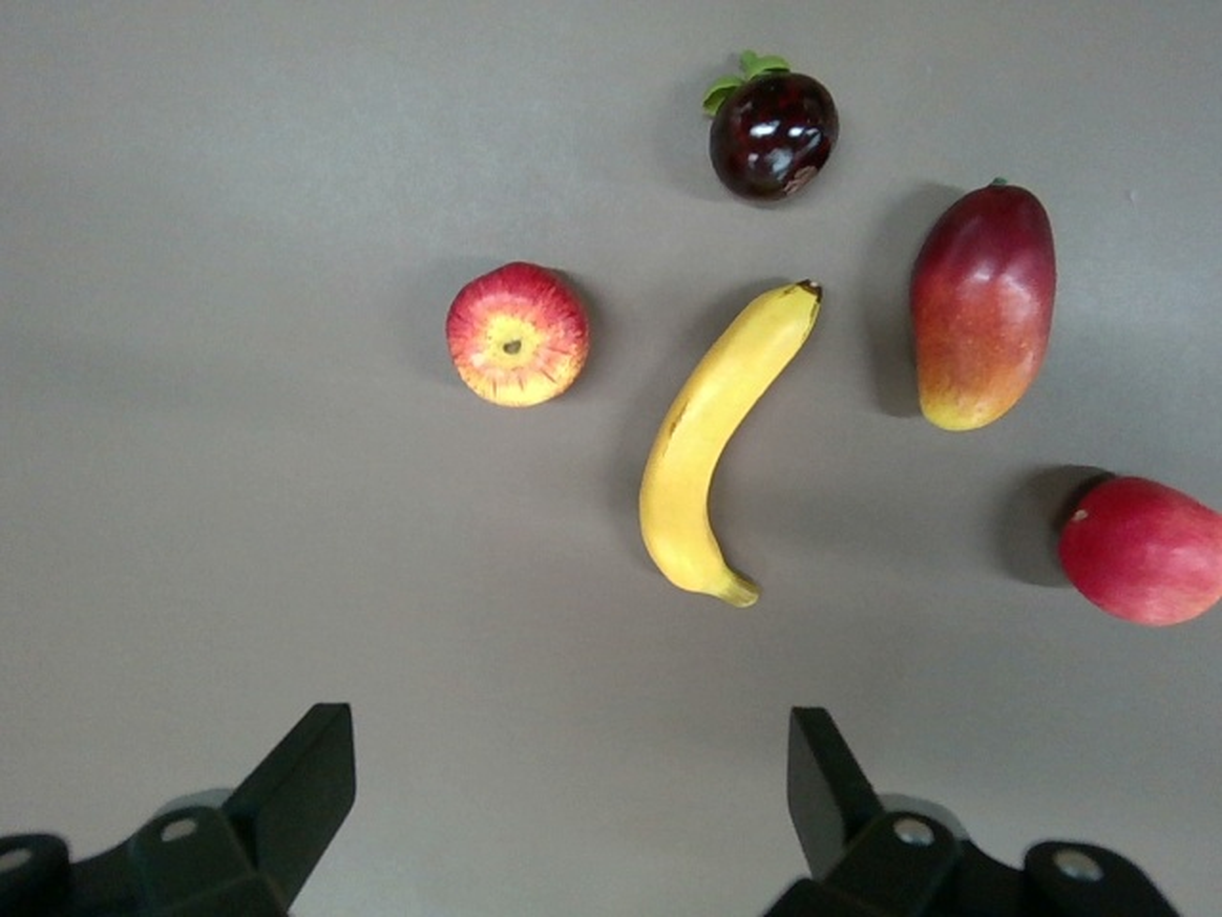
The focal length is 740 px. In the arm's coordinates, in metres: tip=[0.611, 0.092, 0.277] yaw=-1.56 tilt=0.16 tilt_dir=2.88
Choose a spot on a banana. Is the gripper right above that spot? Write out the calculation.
Banana: at (770, 329)
Going straight down, the gripper lands at: (619, 458)
Offset right in the picture ≈ 0.081 m
Offset up in the picture ≈ 0.076 m
Picture right, in the arm's axes = (cos(yaw), sin(yaw)) = (cos(-1.56), sin(-1.56)) = (0.011, -1.000)
Picture up, in the arm's axes = (-sin(yaw), cos(yaw)) = (1.000, 0.011)
Move = offset right * picture right + offset up * picture up = 0.081 * (0.011, -1.000) + 0.076 * (1.000, 0.011) = (0.077, -0.080) m
Target = tip + move = (0.611, 0.092) + (0.077, -0.080) = (0.688, 0.012) m
Distance to move = sqrt(0.077^2 + (-0.080)^2) = 0.111 m
Lined up (within 0.02 m)? 0.111 >= 0.02, so no
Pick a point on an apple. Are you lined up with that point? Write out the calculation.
Apple: at (516, 323)
Going straight down, the gripper lands at: (619, 458)
Offset right in the picture ≈ -0.045 m
Offset up in the picture ≈ 0.082 m
Picture right, in the arm's axes = (cos(yaw), sin(yaw)) = (cos(-1.56), sin(-1.56)) = (0.011, -1.000)
Picture up, in the arm's axes = (-sin(yaw), cos(yaw)) = (1.000, 0.011)
Move = offset right * picture right + offset up * picture up = -0.045 * (0.011, -1.000) + 0.082 * (1.000, 0.011) = (0.082, 0.046) m
Target = tip + move = (0.611, 0.092) + (0.082, 0.046) = (0.693, 0.138) m
Distance to move = sqrt(0.082^2 + 0.046^2) = 0.094 m
Lined up (within 0.02 m)? 0.094 >= 0.02, so no
